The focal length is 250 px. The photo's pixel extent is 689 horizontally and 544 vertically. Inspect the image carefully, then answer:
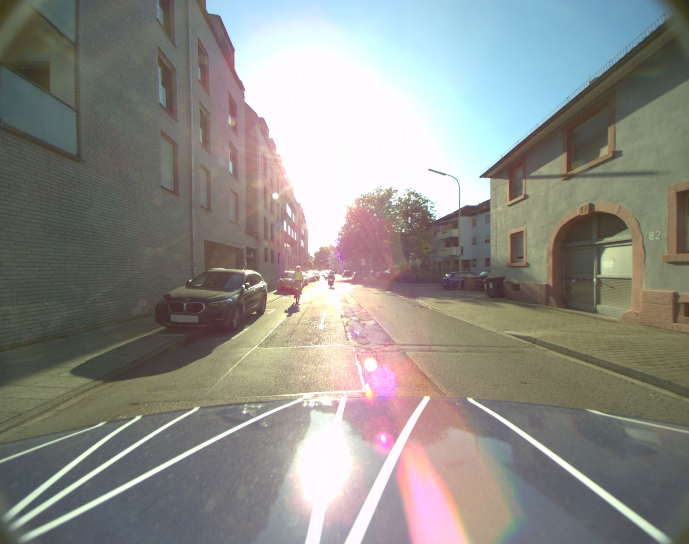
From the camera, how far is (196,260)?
10.9m

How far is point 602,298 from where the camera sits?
7574 millimetres

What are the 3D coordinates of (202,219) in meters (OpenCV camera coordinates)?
(-6.70, -2.44, 11.57)

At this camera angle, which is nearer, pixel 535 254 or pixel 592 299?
pixel 592 299

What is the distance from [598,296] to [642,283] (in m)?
1.74

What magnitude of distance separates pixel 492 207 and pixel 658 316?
9146 mm

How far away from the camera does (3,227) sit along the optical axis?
447 centimetres

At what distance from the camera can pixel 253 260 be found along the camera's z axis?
20212 millimetres

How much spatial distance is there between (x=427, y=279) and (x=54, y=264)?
26.6 m

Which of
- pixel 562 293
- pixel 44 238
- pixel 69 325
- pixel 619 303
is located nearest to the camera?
pixel 44 238

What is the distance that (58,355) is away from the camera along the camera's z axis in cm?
472

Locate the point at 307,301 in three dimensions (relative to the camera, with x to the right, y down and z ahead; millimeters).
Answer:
(-2088, 1672, 13855)

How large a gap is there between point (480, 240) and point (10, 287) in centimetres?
4061

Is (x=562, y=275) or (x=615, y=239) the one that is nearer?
(x=615, y=239)

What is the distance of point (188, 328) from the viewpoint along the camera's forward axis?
18.3 feet

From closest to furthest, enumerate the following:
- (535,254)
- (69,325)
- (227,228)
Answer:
(69,325) < (535,254) < (227,228)

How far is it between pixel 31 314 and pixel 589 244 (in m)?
14.5

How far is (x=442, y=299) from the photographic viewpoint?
13.4 meters

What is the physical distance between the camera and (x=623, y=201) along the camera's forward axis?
6592 mm

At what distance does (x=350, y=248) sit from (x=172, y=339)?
1708 inches

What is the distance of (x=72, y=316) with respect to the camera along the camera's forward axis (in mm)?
5651

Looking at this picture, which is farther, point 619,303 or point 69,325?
point 619,303

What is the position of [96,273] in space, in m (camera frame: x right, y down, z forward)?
(-6.32, 0.04, 6.24)
